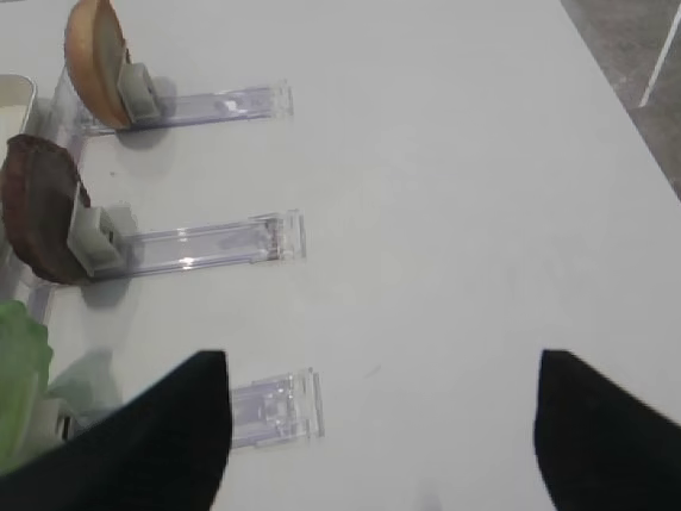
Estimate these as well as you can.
Q1. What is the up/down distance the TCP must travel in the tool frame to align with the domed bun located at 97,60?
A1. Should be 5.2 centimeters up.

Q2. how far ahead along the gripper direction is the patty located at 36,226
A2. Roughly 20.6 centimeters.

Q3. How far ahead, along the approach direction, is the lettuce leaf located at 18,369 from the gripper fingers?
A3. About 14.8 centimeters, forward only.

Q4. What forward advance puts the fingertips level with the domed bun located at 97,60?
A4. Something like 32.8 centimeters.

